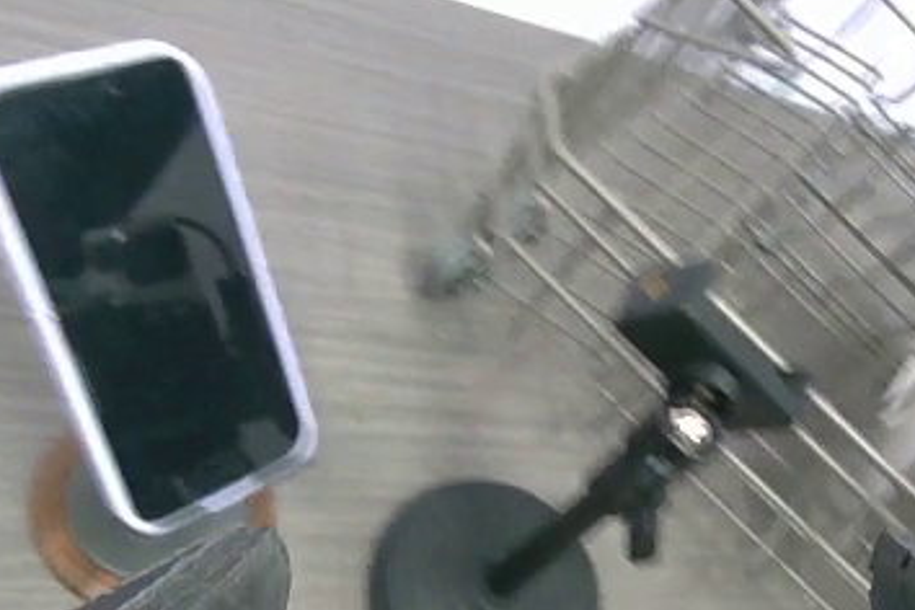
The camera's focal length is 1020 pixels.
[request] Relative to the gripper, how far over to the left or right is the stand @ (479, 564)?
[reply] 4.9 cm left.
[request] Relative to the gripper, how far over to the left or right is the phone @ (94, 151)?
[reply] 14.8 cm left.
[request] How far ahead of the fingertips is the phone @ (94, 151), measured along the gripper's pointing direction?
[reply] 17.9 cm.
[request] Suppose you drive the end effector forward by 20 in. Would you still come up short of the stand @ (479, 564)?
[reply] No.
